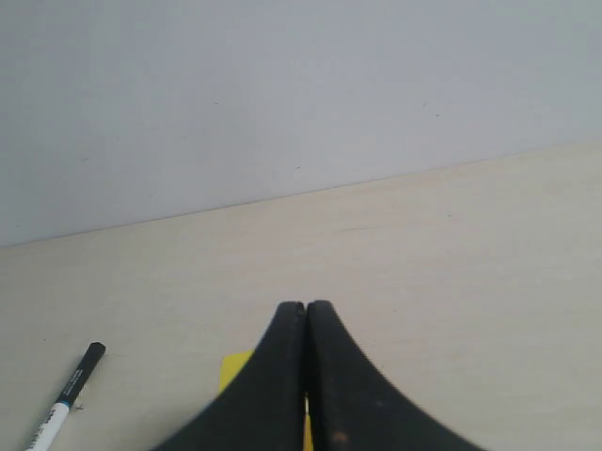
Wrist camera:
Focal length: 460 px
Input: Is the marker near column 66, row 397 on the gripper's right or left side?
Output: Left.
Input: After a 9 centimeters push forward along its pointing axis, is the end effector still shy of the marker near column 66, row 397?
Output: Yes.
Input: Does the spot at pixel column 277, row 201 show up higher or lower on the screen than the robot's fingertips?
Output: Higher.
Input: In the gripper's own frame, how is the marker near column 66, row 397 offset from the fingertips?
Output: 19.5 centimeters left / 21.3 centimeters down / 21.3 centimeters forward.
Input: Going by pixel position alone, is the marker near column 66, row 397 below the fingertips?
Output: Yes.
